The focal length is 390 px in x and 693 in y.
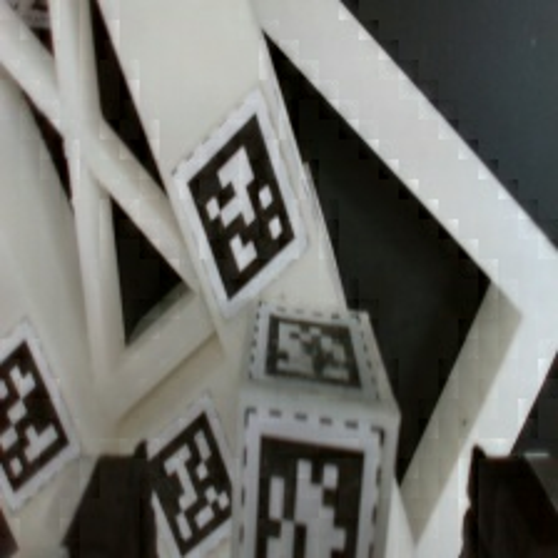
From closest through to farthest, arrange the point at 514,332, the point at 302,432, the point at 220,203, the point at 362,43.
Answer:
1. the point at 302,432
2. the point at 220,203
3. the point at 362,43
4. the point at 514,332

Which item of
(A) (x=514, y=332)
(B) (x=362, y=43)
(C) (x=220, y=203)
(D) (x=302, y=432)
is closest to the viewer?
(D) (x=302, y=432)

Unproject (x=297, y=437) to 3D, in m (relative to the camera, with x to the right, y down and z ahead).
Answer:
(0.003, 0.018, 0.077)

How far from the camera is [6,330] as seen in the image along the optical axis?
0.11m

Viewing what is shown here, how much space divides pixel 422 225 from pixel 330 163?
50 mm

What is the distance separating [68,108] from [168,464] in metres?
0.06

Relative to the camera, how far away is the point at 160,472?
4.53 inches

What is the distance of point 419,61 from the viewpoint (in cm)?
18.5

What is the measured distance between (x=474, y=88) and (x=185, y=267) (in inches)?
5.82

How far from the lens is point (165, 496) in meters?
0.12

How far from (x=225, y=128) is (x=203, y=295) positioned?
0.03 meters

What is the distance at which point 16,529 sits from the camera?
0.12m

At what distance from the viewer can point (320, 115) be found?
18.9cm

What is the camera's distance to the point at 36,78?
0.345 ft

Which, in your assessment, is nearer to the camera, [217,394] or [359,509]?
[359,509]

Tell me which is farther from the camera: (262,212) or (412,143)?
(412,143)

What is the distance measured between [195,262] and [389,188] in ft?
0.39

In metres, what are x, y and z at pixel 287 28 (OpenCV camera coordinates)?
(0.002, -0.054, 0.155)

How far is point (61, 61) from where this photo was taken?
0.10 metres

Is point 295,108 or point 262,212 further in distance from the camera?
point 295,108

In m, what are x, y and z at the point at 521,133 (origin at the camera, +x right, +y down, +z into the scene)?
(0.115, -0.038, 0.191)

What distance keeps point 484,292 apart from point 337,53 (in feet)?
0.36

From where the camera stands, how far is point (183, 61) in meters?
0.10
